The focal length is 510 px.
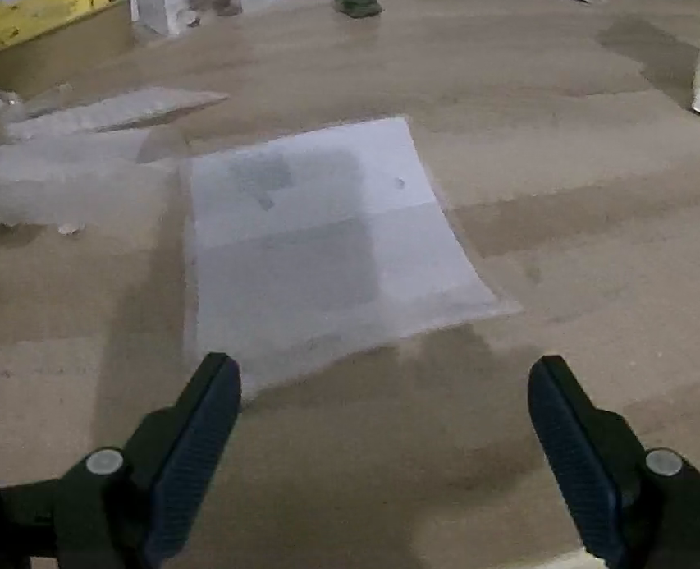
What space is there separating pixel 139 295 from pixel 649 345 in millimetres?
201

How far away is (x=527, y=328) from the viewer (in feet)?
0.56

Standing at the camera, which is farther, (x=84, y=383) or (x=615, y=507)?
(x=84, y=383)

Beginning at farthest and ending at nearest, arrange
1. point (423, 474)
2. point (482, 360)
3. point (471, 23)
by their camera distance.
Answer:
point (471, 23) > point (482, 360) > point (423, 474)

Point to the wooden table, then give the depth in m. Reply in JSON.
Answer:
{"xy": [619, 252], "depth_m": 0.190}

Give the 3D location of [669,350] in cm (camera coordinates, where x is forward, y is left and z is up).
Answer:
(15.4, -11.4, -2.7)

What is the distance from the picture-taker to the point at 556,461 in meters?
0.10

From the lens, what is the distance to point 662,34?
1.196ft

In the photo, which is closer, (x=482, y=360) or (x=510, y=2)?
(x=482, y=360)

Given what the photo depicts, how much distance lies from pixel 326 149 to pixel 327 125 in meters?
0.05

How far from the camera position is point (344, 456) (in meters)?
0.15

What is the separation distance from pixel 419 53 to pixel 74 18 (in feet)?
1.04

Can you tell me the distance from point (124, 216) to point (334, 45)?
0.23 m

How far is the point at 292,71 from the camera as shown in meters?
0.34

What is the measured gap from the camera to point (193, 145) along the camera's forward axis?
0.921ft

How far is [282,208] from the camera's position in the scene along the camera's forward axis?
230 millimetres

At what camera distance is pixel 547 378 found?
103 millimetres

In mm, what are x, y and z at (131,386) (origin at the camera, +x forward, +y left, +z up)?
(168, 79, -38)
